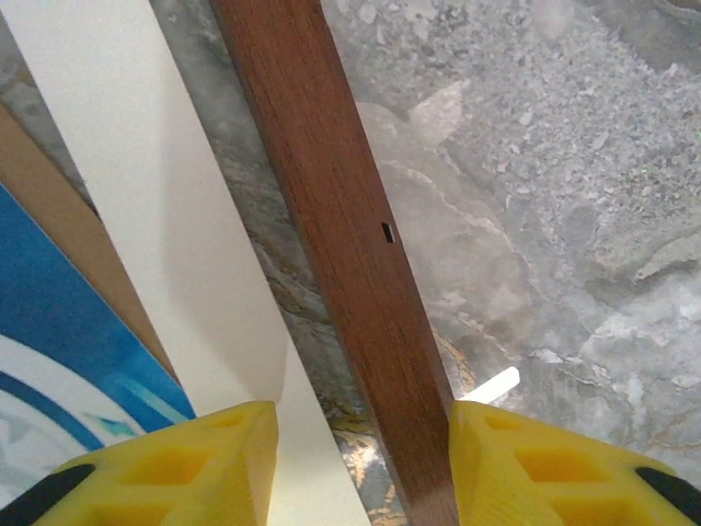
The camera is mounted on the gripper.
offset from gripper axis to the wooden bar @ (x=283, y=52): 1.6 centimeters to the left and 7.3 centimeters up
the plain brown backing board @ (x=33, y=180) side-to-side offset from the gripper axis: 6.4 centimeters to the left
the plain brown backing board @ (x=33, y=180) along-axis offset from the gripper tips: 1.2 centimeters
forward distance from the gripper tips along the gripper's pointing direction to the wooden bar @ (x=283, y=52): 2.3 centimeters
